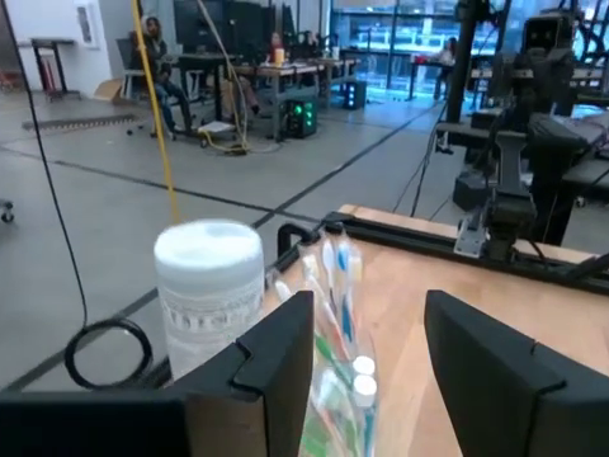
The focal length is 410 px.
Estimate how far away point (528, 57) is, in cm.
56.9
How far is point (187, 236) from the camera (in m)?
0.414
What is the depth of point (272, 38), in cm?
473.9
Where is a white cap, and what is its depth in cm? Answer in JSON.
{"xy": [364, 391], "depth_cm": 39.4}
